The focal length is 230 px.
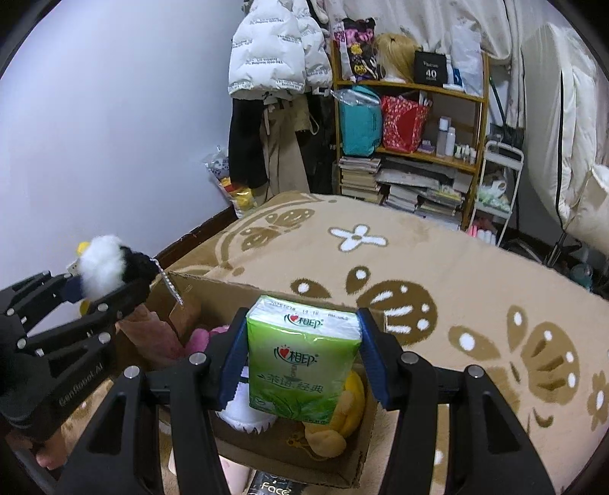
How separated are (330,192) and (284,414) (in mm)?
1208

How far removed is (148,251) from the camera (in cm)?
101.5

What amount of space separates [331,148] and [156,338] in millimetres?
1173

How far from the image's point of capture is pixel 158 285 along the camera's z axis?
23.0 cm

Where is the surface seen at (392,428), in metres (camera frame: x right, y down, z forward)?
(0.094, 0.186, 0.183)

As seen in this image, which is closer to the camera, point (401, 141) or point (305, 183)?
point (401, 141)

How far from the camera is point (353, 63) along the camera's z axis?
2.484 ft

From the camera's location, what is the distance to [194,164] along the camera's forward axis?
1.065 meters

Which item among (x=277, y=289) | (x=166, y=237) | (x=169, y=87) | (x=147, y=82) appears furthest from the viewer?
(x=166, y=237)

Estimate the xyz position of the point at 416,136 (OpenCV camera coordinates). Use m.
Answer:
(0.505, -0.516, 0.863)

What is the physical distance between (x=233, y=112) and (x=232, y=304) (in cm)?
101.9

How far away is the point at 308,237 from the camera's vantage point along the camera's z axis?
0.451 m

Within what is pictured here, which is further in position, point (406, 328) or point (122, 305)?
point (406, 328)

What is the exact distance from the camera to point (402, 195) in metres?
1.046

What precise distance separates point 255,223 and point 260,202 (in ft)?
2.298

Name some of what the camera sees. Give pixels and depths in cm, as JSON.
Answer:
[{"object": "green tissue pack", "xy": [304, 354], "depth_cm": 9.5}, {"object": "box", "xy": [213, 293], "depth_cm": 23.5}]

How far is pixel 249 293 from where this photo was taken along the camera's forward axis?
216 mm

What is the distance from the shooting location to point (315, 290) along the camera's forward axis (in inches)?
13.57
